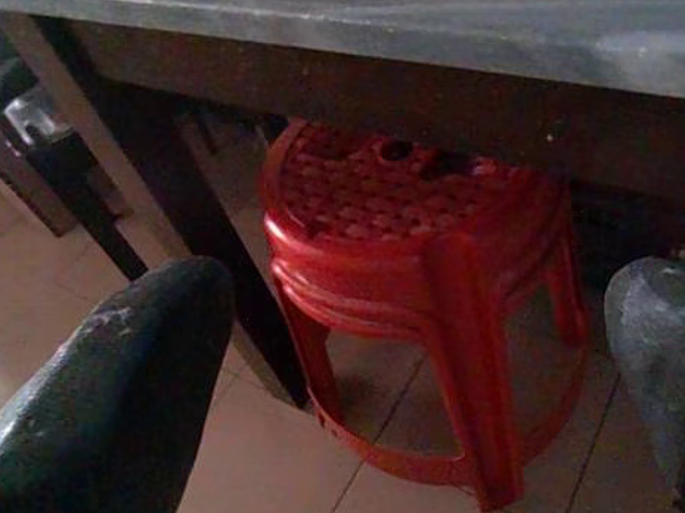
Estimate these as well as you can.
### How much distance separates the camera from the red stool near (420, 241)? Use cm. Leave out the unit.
47.6

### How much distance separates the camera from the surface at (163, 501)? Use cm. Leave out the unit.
7.7

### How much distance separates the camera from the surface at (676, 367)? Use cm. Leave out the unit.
7.4

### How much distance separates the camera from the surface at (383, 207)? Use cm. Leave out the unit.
51.5

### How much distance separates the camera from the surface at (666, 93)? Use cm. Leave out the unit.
18.1

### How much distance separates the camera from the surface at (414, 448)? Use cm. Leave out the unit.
84.6

